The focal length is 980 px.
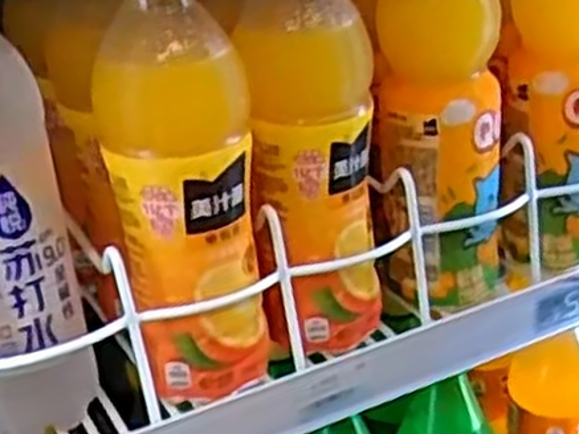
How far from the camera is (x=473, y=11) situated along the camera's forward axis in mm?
473

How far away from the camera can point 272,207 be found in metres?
0.464

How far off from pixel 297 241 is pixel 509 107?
14.8 centimetres

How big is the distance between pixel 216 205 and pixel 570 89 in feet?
0.654

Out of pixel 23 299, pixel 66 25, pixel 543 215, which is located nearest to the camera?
pixel 23 299

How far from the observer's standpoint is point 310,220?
46.5 centimetres

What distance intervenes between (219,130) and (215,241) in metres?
0.052

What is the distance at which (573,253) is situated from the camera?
0.546 meters

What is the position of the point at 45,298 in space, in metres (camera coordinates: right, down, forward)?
(-0.103, 0.035, 0.431)

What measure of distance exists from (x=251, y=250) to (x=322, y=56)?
0.093 m

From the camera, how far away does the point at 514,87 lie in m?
0.528

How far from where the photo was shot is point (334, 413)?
46.7 centimetres

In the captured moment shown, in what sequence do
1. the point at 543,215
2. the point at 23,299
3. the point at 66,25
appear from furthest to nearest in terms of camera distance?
1. the point at 543,215
2. the point at 66,25
3. the point at 23,299

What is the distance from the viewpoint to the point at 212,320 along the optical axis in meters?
0.450

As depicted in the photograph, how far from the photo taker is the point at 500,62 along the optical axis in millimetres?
537

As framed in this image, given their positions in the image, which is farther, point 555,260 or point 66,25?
point 555,260

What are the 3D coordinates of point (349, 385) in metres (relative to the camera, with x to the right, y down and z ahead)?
(0.028, 0.080, 0.464)

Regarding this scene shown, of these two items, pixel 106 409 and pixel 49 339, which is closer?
pixel 49 339

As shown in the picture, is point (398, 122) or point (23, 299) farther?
point (398, 122)

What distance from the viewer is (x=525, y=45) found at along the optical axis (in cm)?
52.0

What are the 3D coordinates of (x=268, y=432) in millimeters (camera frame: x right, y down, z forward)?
(-10, 99, 451)

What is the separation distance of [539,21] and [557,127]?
55 millimetres

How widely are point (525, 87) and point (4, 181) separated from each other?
26.6cm
